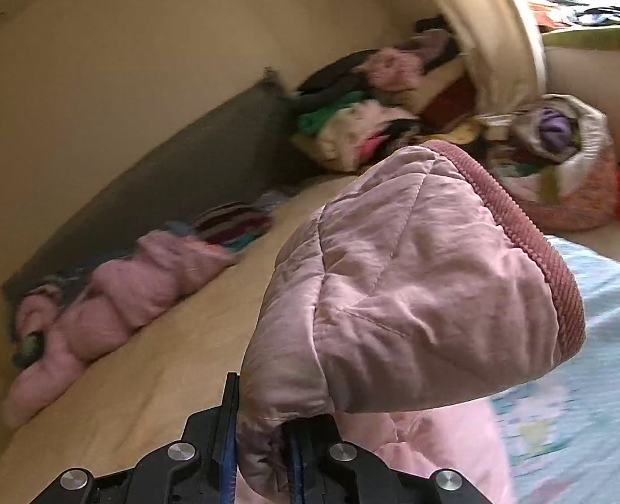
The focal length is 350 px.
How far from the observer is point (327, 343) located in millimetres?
87

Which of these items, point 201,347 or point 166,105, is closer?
point 201,347

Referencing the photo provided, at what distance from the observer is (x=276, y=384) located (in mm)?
83

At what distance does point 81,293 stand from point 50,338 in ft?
0.84

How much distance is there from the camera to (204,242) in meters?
1.18

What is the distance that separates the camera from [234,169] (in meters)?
1.77

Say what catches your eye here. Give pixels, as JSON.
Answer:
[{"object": "full bag", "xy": [552, 170]}]

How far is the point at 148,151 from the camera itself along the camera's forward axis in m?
1.82

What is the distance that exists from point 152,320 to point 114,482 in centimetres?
130.2

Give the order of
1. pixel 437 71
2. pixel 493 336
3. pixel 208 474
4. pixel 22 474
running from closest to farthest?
1. pixel 208 474
2. pixel 493 336
3. pixel 22 474
4. pixel 437 71

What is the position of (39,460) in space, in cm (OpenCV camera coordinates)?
(-84.3, 63.8, 70.0)

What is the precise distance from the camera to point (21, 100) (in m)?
1.51

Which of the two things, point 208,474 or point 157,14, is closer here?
point 208,474

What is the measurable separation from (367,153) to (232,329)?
37.06 inches

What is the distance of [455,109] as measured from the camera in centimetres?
134.2

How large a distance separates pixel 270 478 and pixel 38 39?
2.63 meters

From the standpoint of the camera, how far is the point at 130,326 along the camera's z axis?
1197mm

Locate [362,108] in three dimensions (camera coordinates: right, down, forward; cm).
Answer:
(23.4, -61.1, 138.2)
